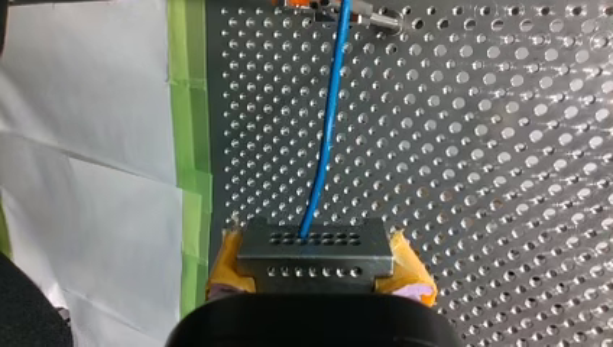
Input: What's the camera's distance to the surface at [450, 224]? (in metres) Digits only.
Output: 0.384
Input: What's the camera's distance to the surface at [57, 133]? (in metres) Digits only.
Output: 0.605
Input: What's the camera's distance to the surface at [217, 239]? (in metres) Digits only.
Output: 0.508
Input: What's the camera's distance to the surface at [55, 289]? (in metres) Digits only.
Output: 0.732
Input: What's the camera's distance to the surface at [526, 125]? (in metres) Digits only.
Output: 0.340
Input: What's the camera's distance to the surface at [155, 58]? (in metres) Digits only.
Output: 0.483
